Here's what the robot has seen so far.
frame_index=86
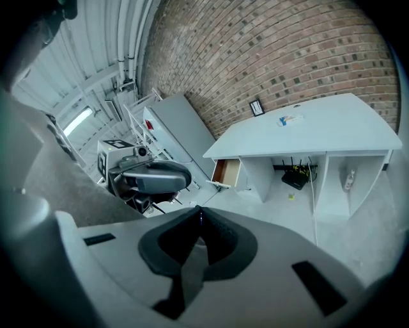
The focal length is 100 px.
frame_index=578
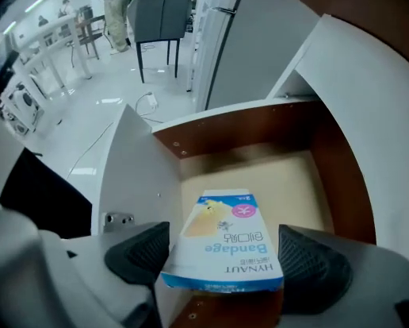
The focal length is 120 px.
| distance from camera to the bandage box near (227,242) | 7.1 cm |
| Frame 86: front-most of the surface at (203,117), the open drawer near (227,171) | the open drawer near (227,171) |
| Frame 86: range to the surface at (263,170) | 88.0 cm |
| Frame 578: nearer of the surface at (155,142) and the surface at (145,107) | the surface at (155,142) |
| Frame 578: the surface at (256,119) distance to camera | 16.5 cm |
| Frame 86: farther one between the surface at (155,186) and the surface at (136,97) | the surface at (136,97) |
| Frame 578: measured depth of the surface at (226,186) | 21.7 cm |
